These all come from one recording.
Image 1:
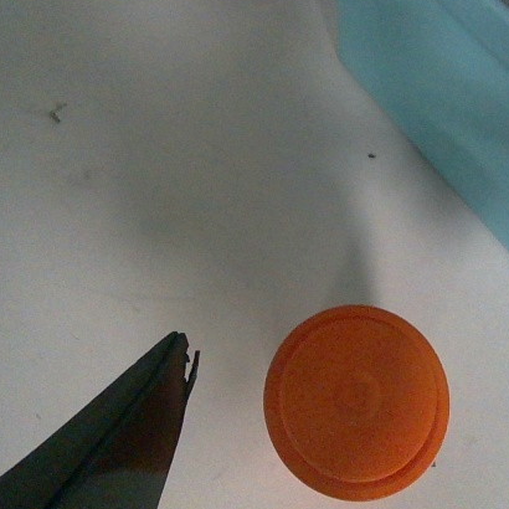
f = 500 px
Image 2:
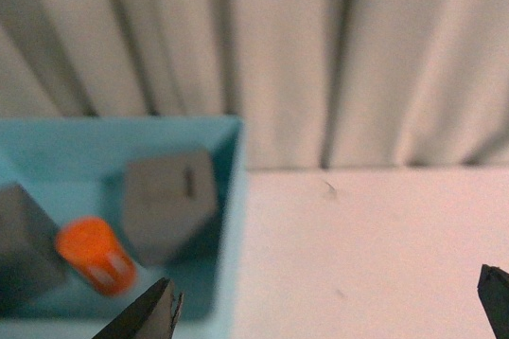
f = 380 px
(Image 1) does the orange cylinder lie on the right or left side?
right
